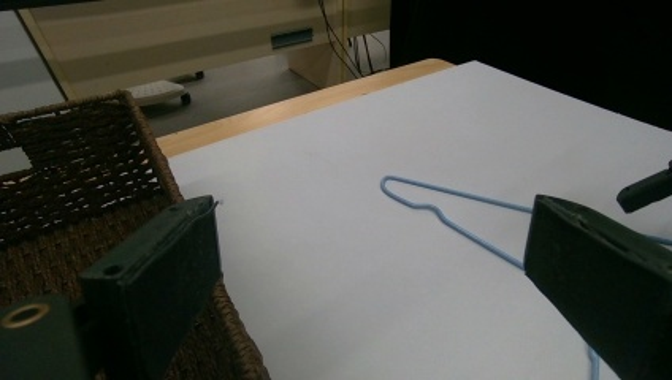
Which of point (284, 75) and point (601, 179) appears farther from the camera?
point (284, 75)

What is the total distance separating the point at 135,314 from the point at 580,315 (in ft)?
0.299

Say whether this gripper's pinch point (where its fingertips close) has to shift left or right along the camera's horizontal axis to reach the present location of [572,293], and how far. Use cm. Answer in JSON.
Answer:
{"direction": "right", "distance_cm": 4.4}

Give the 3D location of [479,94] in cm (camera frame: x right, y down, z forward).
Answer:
(23.8, -16.0, 57.1)

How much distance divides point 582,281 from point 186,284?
0.287 feet

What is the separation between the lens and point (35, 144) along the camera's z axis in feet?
0.971

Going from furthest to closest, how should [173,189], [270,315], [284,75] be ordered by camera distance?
[284,75] → [270,315] → [173,189]

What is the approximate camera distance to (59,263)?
0.998 ft

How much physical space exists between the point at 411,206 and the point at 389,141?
127 mm

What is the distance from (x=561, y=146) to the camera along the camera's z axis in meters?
0.451

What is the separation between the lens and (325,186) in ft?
1.286

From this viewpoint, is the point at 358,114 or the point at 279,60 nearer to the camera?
the point at 358,114

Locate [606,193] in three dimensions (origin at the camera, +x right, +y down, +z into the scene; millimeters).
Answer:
(300, 4, 379)

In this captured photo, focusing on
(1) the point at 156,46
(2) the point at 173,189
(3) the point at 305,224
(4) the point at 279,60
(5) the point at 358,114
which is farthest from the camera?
(4) the point at 279,60

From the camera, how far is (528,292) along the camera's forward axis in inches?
11.28

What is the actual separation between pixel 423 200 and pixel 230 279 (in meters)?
0.212

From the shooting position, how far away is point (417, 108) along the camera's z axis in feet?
1.740

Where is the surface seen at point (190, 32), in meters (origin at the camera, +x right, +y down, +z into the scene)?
(-0.547, -0.594, 1.285)

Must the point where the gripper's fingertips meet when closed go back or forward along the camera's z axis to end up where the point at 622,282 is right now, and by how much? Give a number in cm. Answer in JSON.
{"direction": "back", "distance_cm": 4.8}

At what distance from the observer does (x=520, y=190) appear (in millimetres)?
385

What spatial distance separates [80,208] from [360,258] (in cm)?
28.3

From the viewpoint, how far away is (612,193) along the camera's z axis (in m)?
0.379

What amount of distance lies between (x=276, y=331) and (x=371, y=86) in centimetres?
47.9

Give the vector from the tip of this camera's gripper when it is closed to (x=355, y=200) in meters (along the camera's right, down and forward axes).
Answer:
(0.011, 0.003, 0.260)

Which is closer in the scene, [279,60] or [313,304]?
[313,304]

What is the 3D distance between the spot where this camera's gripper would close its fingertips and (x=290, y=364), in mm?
179

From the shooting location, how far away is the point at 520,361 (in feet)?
0.800
